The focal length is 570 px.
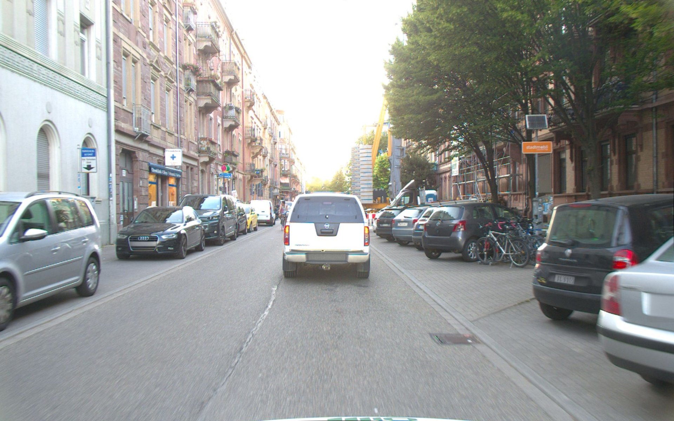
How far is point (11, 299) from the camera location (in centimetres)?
691

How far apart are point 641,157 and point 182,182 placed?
73.4ft

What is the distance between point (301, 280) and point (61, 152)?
9805 mm

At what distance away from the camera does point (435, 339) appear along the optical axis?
6.72 metres

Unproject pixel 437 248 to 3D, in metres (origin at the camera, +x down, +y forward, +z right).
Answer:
(1.13, 16.23, 2.73)

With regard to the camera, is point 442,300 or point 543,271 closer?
point 543,271

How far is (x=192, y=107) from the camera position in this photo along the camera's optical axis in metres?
34.1

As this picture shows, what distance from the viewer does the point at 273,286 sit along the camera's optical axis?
428 inches

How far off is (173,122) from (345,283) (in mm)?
21506

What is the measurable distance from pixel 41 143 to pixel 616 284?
1627 centimetres

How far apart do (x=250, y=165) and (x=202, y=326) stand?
51.0 metres

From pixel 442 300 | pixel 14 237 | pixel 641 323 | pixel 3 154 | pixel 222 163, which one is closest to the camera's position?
pixel 641 323

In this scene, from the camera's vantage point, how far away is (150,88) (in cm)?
2595

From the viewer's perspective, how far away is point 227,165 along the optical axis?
42.2 m

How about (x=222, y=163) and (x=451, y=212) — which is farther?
(x=222, y=163)

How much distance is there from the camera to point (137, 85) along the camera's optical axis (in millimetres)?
24022

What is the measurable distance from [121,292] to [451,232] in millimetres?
8653

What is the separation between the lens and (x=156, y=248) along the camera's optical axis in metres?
15.2

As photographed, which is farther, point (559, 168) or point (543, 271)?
point (559, 168)

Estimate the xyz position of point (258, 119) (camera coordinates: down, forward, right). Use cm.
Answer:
(-1043, 7107, -1049)

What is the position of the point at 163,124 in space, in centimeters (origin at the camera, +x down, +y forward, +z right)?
(-394, 2815, -888)

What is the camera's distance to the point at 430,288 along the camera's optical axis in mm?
10558

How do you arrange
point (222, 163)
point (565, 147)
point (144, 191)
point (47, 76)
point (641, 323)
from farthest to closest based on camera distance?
point (222, 163) → point (565, 147) → point (144, 191) → point (47, 76) → point (641, 323)
